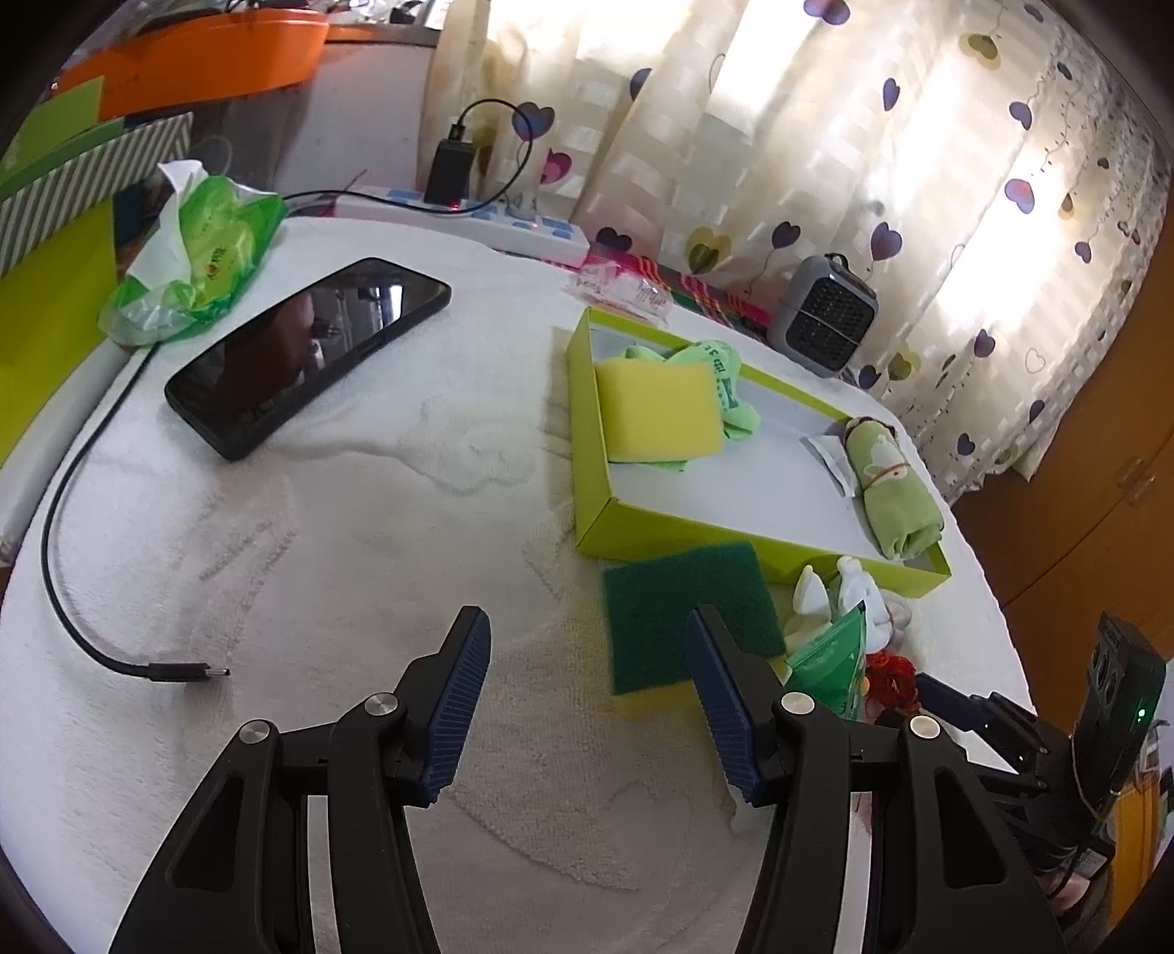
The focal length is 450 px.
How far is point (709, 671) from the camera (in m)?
0.094
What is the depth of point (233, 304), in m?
0.188
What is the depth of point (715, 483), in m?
0.239
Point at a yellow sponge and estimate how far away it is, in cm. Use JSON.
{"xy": [658, 412], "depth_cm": 19.7}
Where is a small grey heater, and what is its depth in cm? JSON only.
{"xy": [825, 312], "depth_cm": 42.8}
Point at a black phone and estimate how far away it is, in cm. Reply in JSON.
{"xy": [263, 372], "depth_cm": 16.2}
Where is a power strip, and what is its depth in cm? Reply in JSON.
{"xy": [552, 240], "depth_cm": 38.2}
